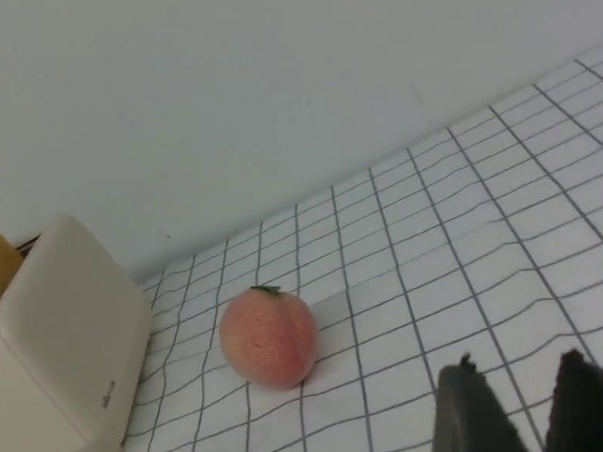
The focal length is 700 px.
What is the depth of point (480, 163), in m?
0.653
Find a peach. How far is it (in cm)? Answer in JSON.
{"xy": [267, 327], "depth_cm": 49.3}
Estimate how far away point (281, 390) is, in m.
0.533
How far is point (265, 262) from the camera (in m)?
0.738
